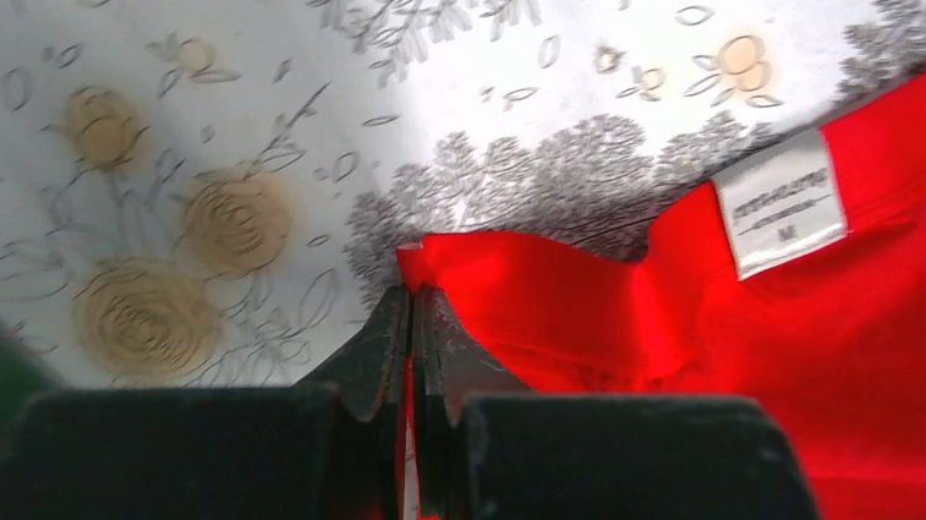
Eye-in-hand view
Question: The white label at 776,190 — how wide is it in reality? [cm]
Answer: 3.2cm

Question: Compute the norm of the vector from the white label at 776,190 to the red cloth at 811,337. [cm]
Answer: 5.4cm

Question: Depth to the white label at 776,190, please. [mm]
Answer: 148mm

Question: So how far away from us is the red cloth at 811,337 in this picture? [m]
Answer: 0.165m

